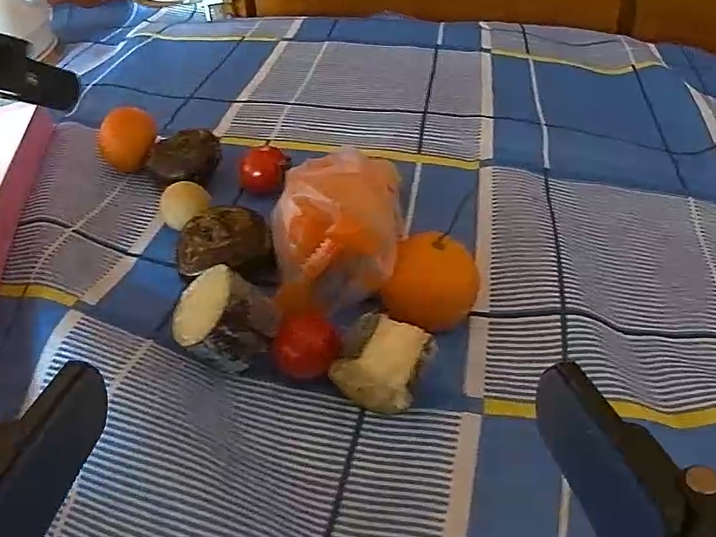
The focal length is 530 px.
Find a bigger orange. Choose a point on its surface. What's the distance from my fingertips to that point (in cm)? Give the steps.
Where the fingertips would meet: at (324, 354), depth ≈ 12.9 cm
Bigger orange: at (432, 281), depth ≈ 20.5 cm
Forward = object depth − fingertip depth = 20.5 − 12.9 = 7.6 cm
Right of the fingertips ≈ 4.3 cm
Down from the fingertips ≈ -0.8 cm
Total distance = √(forward² + right² + down²) = √(7.6² + 4.3² + (-0.8)²) = 8.8 cm
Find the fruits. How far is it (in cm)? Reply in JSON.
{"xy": [297, 262], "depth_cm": 21.6}
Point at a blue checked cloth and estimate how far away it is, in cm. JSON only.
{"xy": [635, 210], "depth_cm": 26.2}
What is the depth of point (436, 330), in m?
0.218
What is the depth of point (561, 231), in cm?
25.5
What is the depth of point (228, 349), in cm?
19.3
